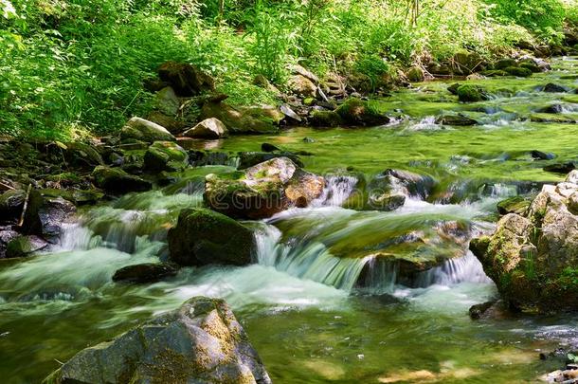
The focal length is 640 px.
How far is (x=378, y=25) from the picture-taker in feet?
57.2

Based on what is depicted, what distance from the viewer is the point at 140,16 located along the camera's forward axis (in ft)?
44.3

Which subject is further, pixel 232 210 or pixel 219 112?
pixel 219 112

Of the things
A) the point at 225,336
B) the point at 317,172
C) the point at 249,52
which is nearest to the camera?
the point at 225,336

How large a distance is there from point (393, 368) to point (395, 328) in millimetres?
728

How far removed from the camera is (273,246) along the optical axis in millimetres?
6527

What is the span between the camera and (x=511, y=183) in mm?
7414

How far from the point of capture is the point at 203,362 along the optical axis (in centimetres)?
290

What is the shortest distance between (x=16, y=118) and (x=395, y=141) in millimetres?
5819

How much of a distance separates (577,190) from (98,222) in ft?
16.8

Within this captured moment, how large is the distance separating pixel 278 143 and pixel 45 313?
228 inches

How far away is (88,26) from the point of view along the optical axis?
1213 cm

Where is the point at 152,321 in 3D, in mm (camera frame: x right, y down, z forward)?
(-658, 624, 3055)

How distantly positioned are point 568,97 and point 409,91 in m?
3.69

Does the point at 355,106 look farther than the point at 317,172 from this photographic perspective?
Yes

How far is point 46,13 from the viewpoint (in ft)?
39.2

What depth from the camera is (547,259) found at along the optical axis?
4457mm

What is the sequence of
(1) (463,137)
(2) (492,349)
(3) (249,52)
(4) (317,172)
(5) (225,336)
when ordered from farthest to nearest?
(3) (249,52) > (1) (463,137) > (4) (317,172) > (2) (492,349) > (5) (225,336)

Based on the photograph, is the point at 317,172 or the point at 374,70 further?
the point at 374,70

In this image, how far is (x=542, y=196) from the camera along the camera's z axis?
191 inches

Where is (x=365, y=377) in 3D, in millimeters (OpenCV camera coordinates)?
(440, 1071, 3666)

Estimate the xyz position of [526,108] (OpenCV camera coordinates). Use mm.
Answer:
(4791, -1683, 12836)

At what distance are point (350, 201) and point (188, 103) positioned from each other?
5.36 meters
